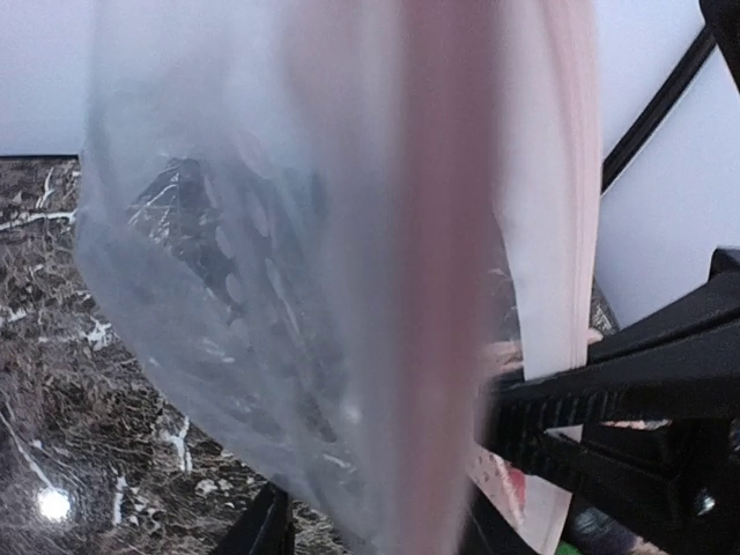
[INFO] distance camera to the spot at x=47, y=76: 327 mm
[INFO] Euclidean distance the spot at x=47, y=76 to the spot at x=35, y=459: 415 mm
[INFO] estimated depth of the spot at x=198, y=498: 249 mm
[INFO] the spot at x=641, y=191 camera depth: 593 mm
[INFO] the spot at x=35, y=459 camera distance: 212 mm
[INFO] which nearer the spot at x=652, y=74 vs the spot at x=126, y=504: the spot at x=126, y=504
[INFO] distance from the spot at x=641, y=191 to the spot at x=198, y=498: 796 mm
